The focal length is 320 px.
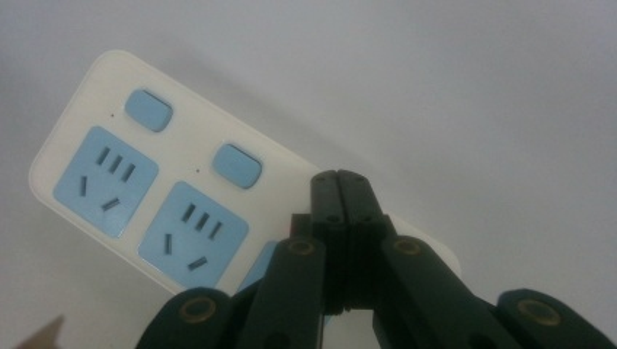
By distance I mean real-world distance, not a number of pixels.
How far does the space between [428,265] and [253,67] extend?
0.121 meters

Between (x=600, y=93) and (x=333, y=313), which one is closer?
(x=333, y=313)

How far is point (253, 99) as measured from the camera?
0.491 feet

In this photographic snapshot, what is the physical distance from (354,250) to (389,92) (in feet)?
0.301

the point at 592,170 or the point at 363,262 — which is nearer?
the point at 363,262

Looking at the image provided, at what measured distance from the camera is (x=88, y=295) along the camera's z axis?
0.153m

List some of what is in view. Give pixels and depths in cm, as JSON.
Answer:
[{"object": "strip", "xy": [144, 189], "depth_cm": 12.2}]

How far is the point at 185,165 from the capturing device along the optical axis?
0.397ft

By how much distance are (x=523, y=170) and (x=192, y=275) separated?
14.6 cm

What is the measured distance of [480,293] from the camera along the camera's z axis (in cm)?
14.0

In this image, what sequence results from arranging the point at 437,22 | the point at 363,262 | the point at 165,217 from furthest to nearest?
the point at 437,22 → the point at 165,217 → the point at 363,262

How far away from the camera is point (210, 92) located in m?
0.151

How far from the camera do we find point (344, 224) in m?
0.077

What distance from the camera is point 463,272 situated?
0.461ft

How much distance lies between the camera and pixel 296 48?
5.86 inches

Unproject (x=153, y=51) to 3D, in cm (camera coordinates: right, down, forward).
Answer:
(-7.6, -6.0, 15.4)

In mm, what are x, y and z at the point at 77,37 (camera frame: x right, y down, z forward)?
(-116, -69, 158)
